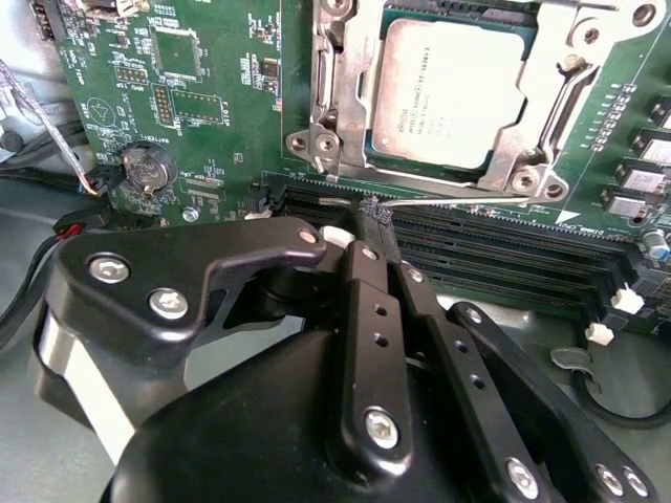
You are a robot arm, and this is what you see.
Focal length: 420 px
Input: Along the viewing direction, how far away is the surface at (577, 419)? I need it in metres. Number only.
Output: 0.09
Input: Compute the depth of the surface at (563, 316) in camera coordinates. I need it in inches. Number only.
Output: 7
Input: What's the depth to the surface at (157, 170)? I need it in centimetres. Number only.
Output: 17
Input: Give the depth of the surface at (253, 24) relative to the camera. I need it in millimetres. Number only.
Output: 133
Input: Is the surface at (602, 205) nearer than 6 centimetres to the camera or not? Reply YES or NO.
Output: NO
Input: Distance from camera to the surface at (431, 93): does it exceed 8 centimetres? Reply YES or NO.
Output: YES
